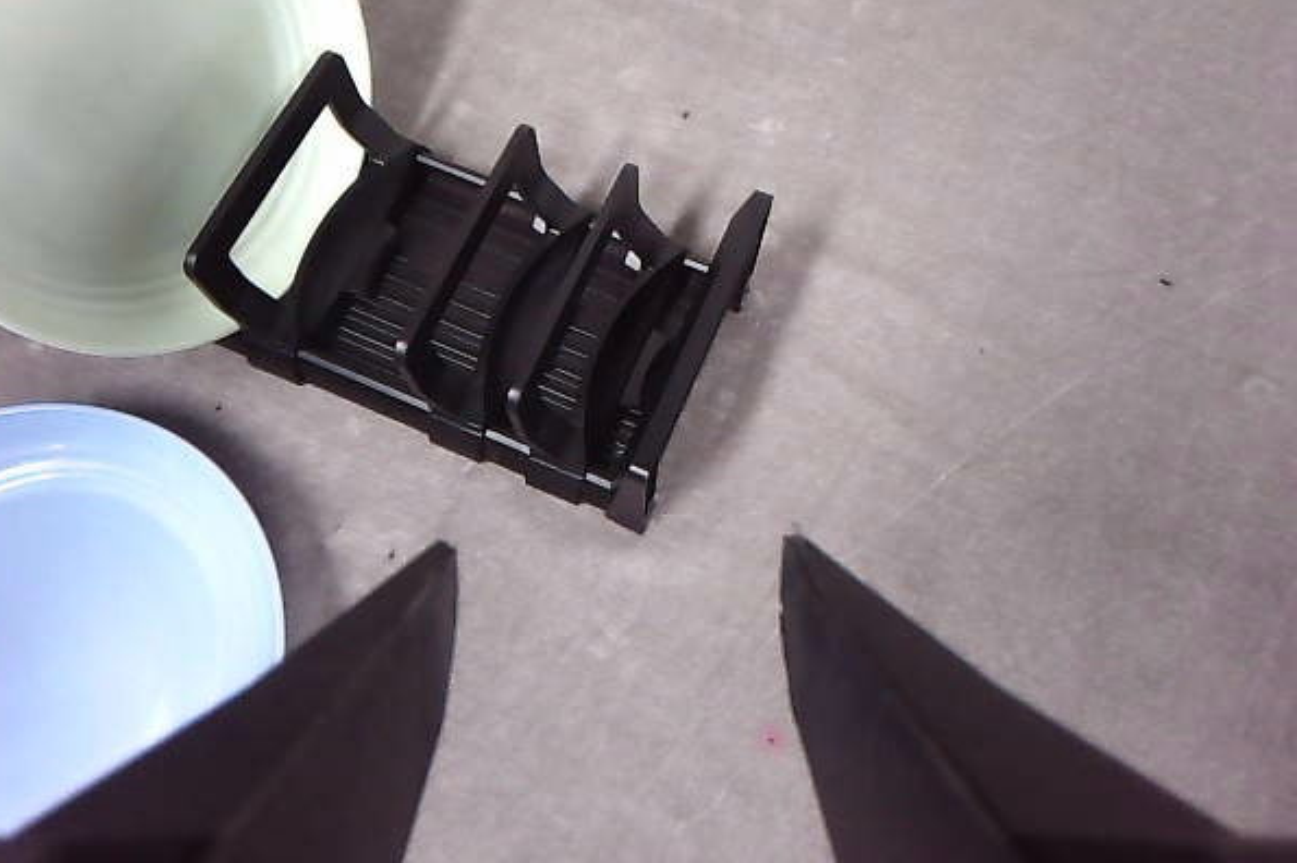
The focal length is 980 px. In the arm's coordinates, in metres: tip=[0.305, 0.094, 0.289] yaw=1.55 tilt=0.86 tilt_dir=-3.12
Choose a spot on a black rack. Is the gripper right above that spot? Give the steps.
Black rack: at (515, 323)
Spot straight below the gripper: (646, 761)
Offset right in the picture: about -0.049 m
Offset up in the picture: about 0.149 m
Picture right, in the arm's axes = (cos(yaw), sin(yaw)) = (cos(1.55), sin(1.55)) = (0.021, 1.000)
Picture up, in the arm's axes = (-sin(yaw), cos(yaw)) = (-1.000, 0.021)
Move = offset right * picture right + offset up * picture up = -0.049 * (0.021, 1.000) + 0.149 * (-1.000, 0.021) = (-0.150, -0.046) m
Target = tip + move = (0.305, 0.094) + (-0.150, -0.046) = (0.155, 0.048) m
Length of the move = sqrt((-0.150)^2 + (-0.046)^2) = 0.157 m
Lined up (within 0.02 m)? 0.157 >= 0.02, so no
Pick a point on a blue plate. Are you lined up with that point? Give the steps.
Blue plate: at (92, 589)
Spot straight below the gripper: (646, 761)
Offset right in the picture: about -0.210 m
Offset up in the picture: about 0.058 m
Picture right, in the arm's axes = (cos(yaw), sin(yaw)) = (cos(1.55), sin(1.55)) = (0.021, 1.000)
Picture up, in the arm's axes = (-sin(yaw), cos(yaw)) = (-1.000, 0.021)
Move = offset right * picture right + offset up * picture up = -0.210 * (0.021, 1.000) + 0.058 * (-1.000, 0.021) = (-0.062, -0.209) m
Target = tip + move = (0.305, 0.094) + (-0.062, -0.209) = (0.243, -0.115) m
Length of the move = sqrt((-0.062)^2 + (-0.209)^2) = 0.218 m
Lined up (within 0.02 m)? 0.218 >= 0.02, so no
